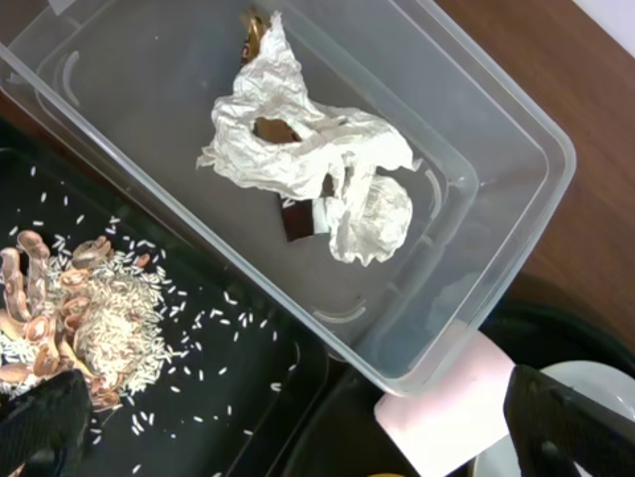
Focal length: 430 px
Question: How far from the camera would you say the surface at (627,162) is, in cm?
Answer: The depth is 41.5 centimetres.

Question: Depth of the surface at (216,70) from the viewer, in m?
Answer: Around 0.319 metres.

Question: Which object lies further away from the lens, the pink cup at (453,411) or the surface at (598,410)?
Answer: The pink cup at (453,411) sits farther back.

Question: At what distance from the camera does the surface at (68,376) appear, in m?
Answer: 0.086 metres, roughly.

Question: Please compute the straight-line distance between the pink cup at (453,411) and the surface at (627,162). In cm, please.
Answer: My estimate is 31.2 centimetres.

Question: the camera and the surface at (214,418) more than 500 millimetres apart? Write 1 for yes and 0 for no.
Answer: 0

